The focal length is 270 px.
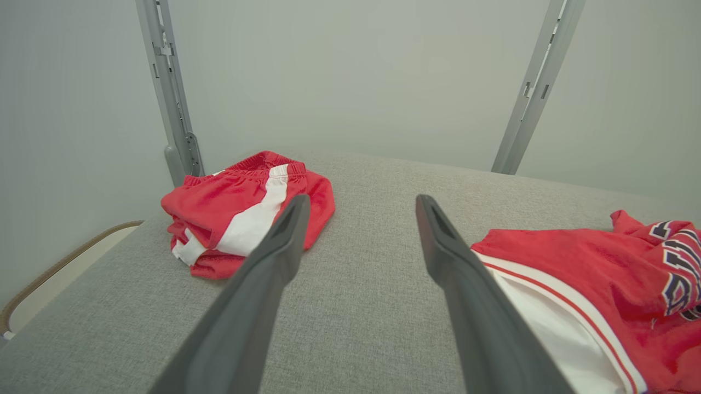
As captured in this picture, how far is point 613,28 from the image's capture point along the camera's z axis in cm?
57.5

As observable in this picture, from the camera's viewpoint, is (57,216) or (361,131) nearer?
(57,216)

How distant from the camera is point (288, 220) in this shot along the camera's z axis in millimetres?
91

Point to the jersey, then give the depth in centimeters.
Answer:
(575,268), 20.2 centimeters

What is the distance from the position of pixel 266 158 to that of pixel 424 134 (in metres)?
0.521

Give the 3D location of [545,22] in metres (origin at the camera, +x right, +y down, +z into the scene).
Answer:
(0.452, -0.388, 0.595)

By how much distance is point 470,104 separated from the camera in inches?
27.72

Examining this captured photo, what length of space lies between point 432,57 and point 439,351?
66.5 cm

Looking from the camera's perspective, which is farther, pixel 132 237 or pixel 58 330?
pixel 132 237

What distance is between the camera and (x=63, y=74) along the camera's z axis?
0.449 m

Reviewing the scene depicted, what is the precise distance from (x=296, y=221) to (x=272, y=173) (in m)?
0.243

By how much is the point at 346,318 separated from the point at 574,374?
157 millimetres

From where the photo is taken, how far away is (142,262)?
0.845ft

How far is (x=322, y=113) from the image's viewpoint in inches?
30.56

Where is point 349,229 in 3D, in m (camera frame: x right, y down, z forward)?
(-0.001, 0.046, 0.303)

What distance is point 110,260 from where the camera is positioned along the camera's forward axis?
26.7 centimetres

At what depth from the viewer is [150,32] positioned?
623 millimetres

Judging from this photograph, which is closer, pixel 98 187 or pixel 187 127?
pixel 98 187
